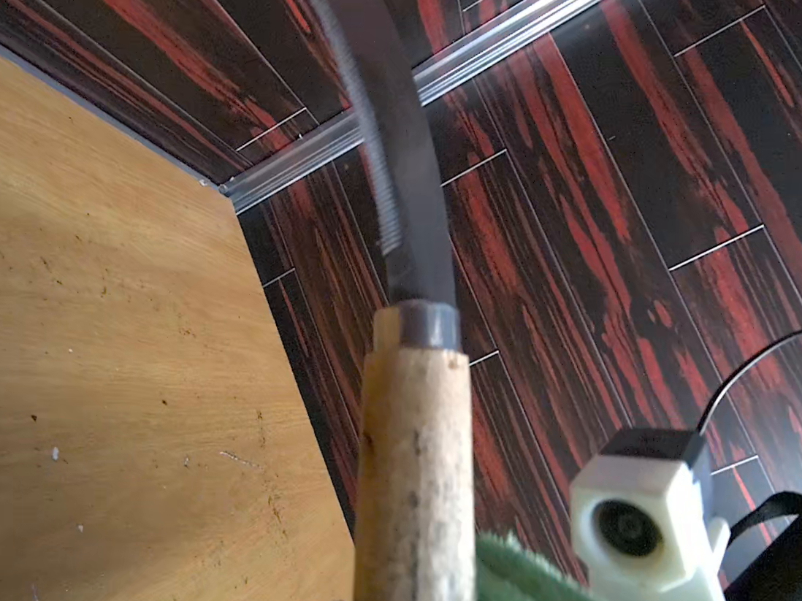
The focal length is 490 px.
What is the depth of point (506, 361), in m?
0.635
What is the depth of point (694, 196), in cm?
59.2
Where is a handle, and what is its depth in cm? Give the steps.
Pixel: (413, 574)
Opposite edges: (355, 546), (474, 547)
Size in pixels = sqrt((474 - 355)^2 + (547 - 546)^2) = 119 px
Actual size: about 1.9 cm
Depth = focal length * actual size / size in pixels = 490 * 1.9 / 119 = 7.8 cm
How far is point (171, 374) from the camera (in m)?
0.428
